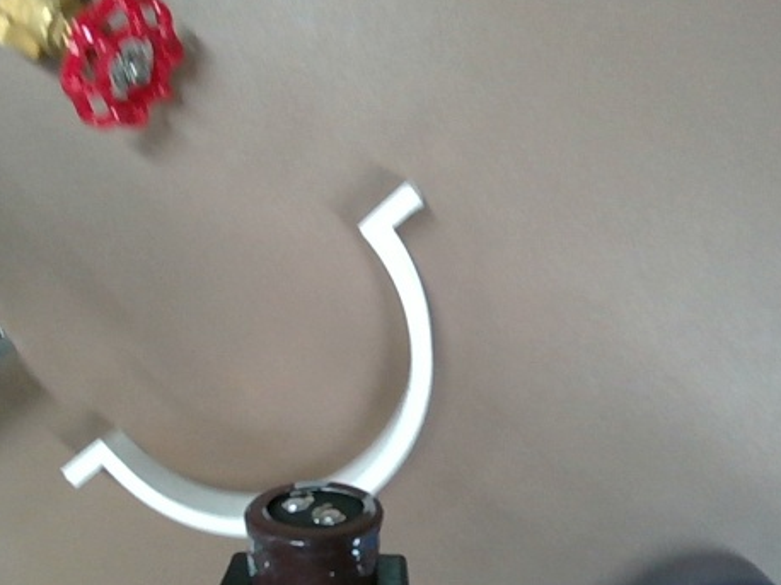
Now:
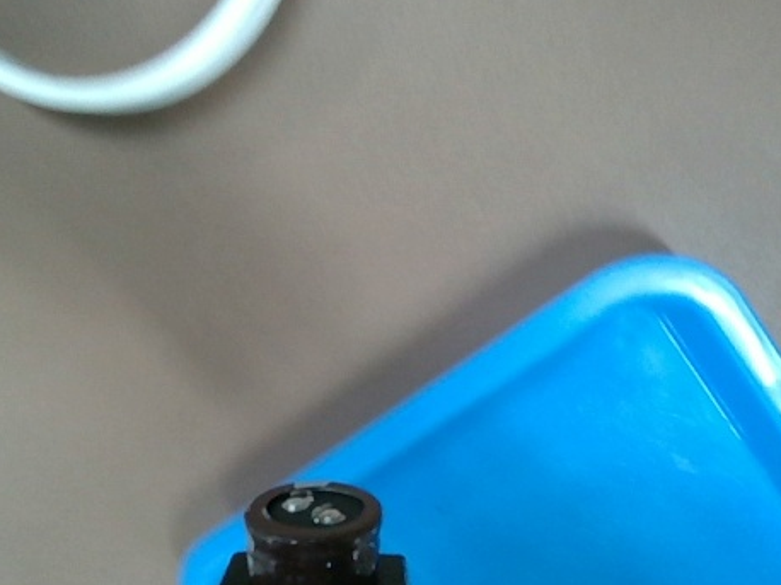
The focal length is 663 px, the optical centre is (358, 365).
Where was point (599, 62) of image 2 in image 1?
[684, 436]
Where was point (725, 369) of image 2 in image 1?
out of view
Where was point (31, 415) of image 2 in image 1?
out of view
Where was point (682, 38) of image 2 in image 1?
[749, 414]
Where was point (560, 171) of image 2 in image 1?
[661, 516]
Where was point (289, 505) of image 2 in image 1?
on the gripper
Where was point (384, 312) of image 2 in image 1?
out of view
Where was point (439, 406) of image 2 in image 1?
out of view
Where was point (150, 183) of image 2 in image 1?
hidden
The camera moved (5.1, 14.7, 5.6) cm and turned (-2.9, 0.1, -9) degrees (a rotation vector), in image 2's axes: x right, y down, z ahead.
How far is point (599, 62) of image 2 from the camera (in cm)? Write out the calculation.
Match in image 1: (684, 436)
Lens distortion: small
Corrected for the turn = (684, 436) rotated by (2.9, -0.1, 9) degrees = (668, 452)
Shift in y = 452 - 62 = 390 px
Pixels from centre = 452 - 365 = 87 px
Depth = (focal length · move down - pixels from centre · move ahead) / shift = (663 · 14.7 - 87 · 5.6) / 390 = (9746.1 - 487.2) / 390 = 9258.9 / 390 = 23.7 cm
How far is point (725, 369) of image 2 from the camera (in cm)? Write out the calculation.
Match in image 1: out of view, so can't triangulate
Depth ≈ 24.4 cm
